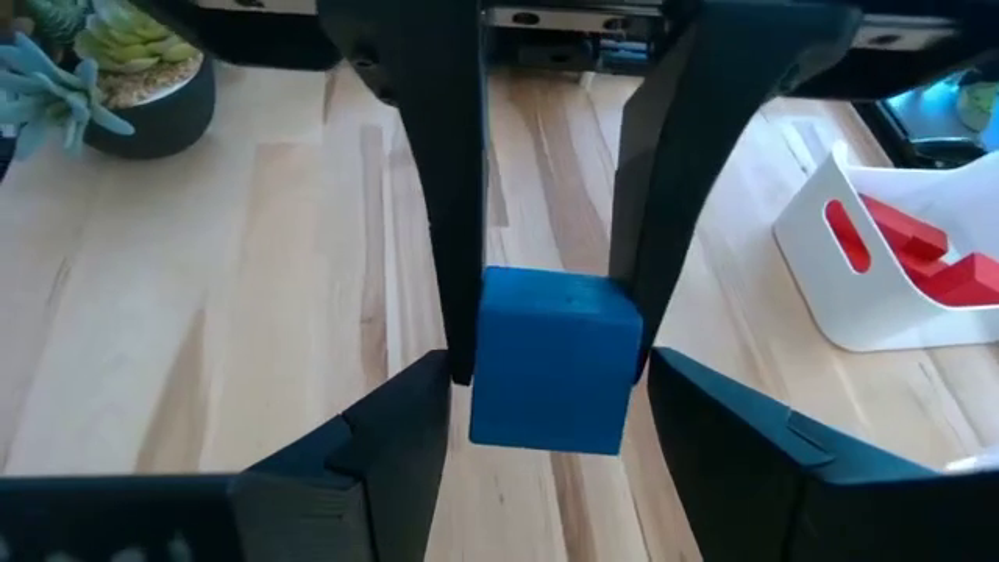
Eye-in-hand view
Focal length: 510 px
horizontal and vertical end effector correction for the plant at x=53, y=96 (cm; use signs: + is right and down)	[-23.7, -5.5]
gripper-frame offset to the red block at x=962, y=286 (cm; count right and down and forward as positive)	[30.8, 6.9, 23.1]
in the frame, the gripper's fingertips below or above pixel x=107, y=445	above
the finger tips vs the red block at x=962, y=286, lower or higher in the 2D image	lower
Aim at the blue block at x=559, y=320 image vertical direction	up
